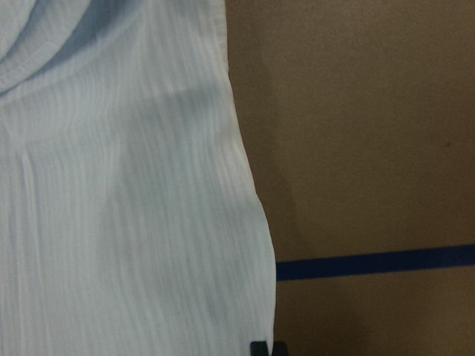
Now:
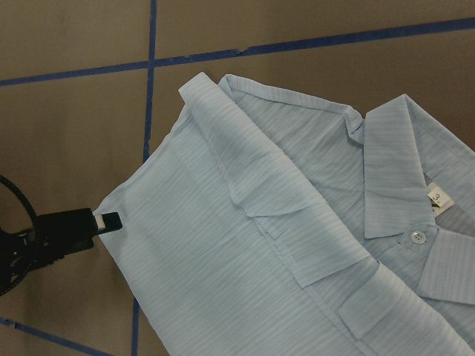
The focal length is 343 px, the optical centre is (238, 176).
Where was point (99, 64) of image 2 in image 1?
out of view
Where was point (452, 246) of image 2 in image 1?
out of view
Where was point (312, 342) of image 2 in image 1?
out of view
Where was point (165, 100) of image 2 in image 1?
out of view
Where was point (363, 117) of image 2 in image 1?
out of view
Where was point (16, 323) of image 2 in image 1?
out of view
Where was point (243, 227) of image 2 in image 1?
out of view
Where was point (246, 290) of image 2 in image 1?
out of view
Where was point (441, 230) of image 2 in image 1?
out of view
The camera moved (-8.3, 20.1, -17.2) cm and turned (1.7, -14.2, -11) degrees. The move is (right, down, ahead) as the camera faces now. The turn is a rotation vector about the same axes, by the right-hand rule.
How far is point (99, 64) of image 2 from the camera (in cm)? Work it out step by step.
In image 1: out of view, so can't triangulate
Depth ≈ 48.3 cm
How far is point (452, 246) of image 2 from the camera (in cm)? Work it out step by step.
In image 1: out of view, so can't triangulate
Depth ≈ 30.1 cm
